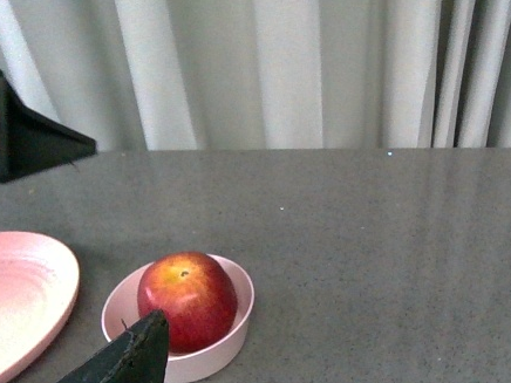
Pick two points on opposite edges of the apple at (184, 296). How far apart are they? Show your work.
Real size ≈ 8.0 cm
Endpoints: (157, 260), (217, 340)
Size in the image = √((217 - 157)² + (340 - 260)²) = 100 px
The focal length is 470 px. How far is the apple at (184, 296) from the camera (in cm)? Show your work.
Distance = focal length × real size / size in the image = 470 × 8.0 / 100 = 37.6 cm
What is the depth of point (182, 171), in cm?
66.6
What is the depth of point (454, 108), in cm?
67.3
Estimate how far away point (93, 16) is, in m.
0.64
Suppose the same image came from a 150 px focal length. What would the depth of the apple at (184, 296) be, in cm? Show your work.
Distance = focal length × real size / size in the image = 150 × 8.0 / 100 = 12.0 cm
